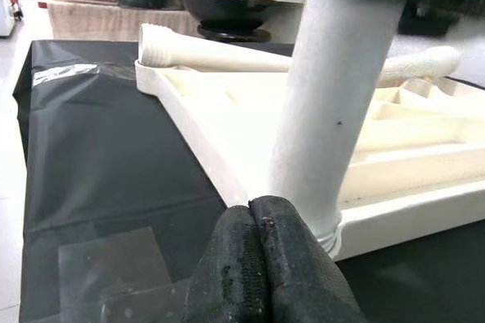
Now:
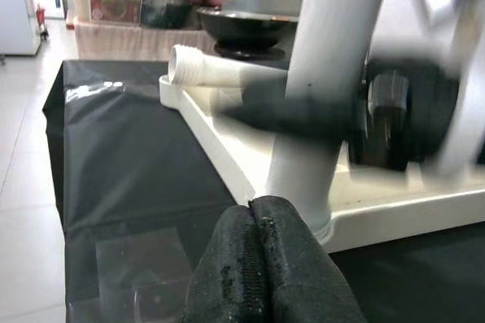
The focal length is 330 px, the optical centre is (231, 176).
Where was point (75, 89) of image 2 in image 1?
[43, 71]
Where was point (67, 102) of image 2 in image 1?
[35, 85]
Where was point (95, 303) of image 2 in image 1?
[55, 321]
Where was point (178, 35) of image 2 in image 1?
[159, 15]
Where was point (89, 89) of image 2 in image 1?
[60, 71]
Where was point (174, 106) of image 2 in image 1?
[152, 92]
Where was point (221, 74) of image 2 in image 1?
[203, 55]
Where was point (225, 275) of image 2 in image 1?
on the gripper
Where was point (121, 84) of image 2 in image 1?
[95, 65]
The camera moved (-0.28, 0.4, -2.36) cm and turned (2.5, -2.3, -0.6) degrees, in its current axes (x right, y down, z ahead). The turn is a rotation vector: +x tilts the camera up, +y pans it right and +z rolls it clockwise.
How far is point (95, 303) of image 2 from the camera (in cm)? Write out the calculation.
Same point in image 1: (55, 321)
Lens distortion: small
With the camera's turn undone = (55, 321) rotated by (-2.5, 2.3, 0.6) degrees = (67, 334)
Shift in y = 334 - 303 = 31 px
Pixels from centre = 334 - 176 = 158 px
Depth = (focal length * move down - pixels from centre * move ahead) / shift = (330 * 0.4 - 158 * (-2.36)) / 31 = (132 - (-372.88)) / 31 = 504.88 / 31 = 16.3 cm
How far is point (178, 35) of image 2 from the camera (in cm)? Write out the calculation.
Same point in image 1: (159, 15)
Lens distortion: small
With the camera's turn undone = (159, 15) rotated by (-2.5, 2.3, 0.6) degrees = (176, 33)
Shift in x = 176 - 178 = -2 px, too small to triangulate
Depth ~ 99.5 cm
